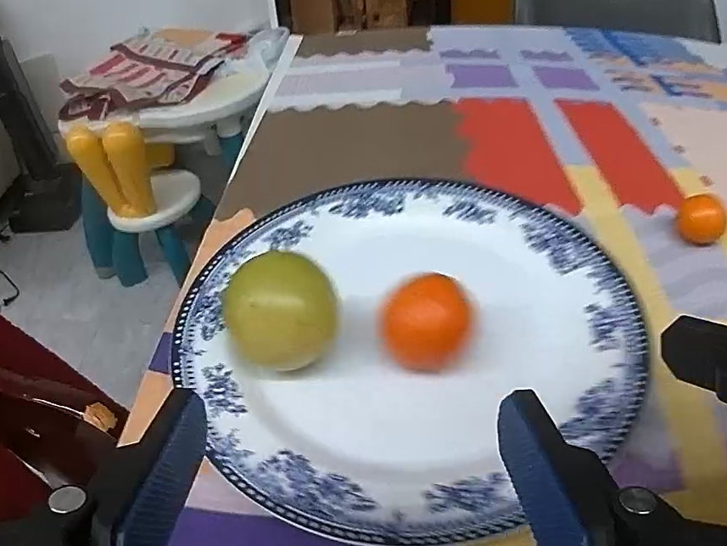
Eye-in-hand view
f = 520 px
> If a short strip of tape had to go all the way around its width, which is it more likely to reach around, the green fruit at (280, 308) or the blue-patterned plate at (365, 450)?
the green fruit
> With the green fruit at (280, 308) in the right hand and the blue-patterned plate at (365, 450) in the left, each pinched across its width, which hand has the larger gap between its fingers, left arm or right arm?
left arm
